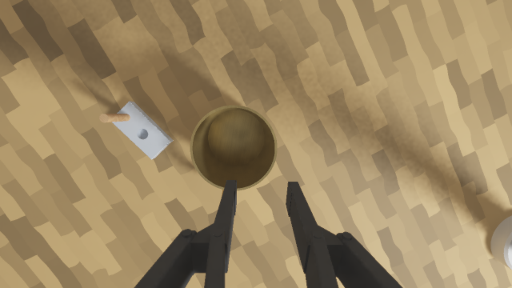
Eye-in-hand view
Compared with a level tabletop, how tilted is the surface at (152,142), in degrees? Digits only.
0

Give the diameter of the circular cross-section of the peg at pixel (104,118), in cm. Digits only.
0.9

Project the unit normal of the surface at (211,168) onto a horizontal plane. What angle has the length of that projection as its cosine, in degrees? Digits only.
0

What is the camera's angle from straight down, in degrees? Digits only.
9

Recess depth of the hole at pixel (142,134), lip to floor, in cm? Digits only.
0.9

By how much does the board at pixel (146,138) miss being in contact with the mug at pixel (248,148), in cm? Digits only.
4.4

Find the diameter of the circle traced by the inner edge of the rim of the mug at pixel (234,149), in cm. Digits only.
7.5

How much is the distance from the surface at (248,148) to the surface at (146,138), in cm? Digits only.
12.7

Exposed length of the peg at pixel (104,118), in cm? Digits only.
4.3

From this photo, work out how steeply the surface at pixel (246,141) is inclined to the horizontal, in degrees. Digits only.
0

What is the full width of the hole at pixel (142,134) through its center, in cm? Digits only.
1.4

